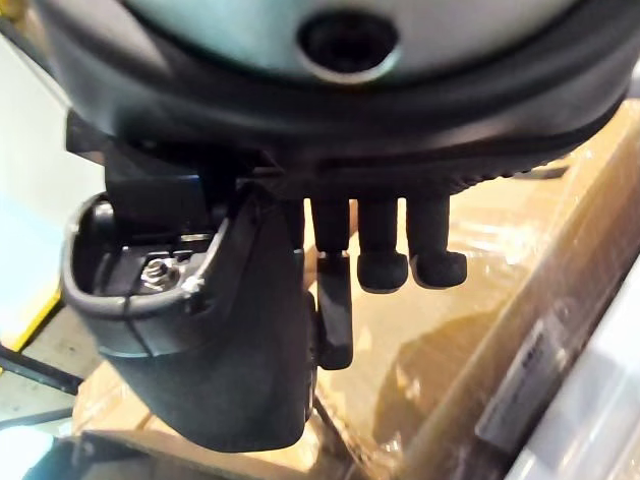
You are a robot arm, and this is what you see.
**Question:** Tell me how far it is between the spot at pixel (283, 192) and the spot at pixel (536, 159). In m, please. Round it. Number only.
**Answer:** 0.05

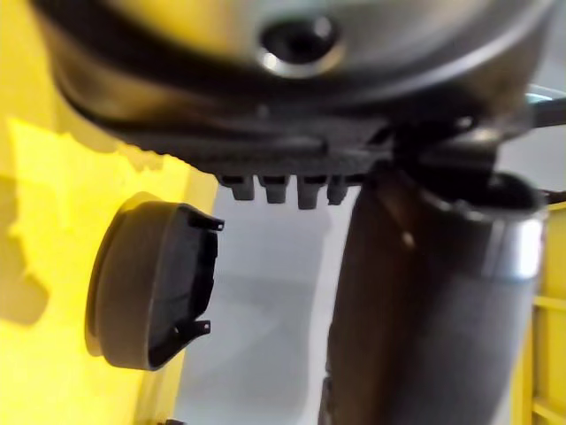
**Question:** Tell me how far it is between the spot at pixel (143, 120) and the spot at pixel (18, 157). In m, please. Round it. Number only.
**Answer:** 0.10

